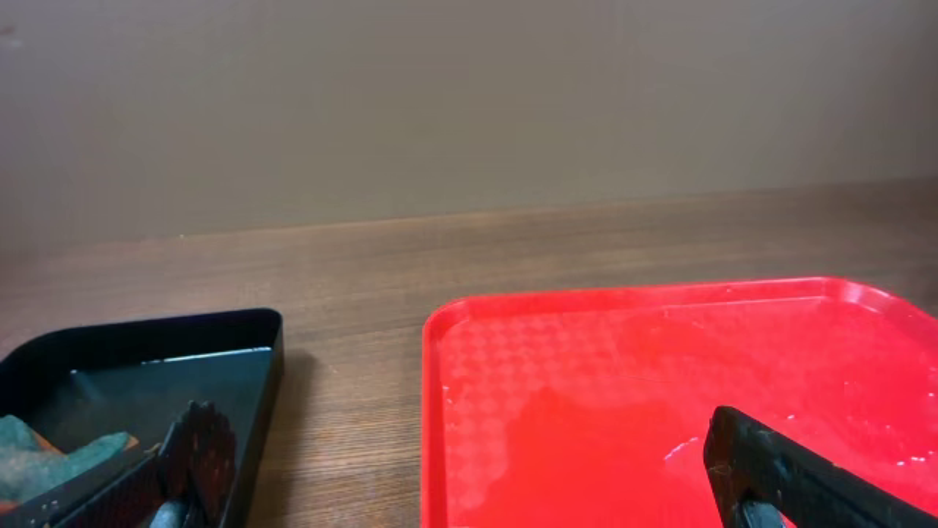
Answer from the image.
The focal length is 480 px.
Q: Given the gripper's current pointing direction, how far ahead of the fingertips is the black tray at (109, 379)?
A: 8 in
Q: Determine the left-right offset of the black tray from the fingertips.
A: left: 11 in
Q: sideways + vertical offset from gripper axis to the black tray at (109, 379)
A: left: 11 in, down: 6 in
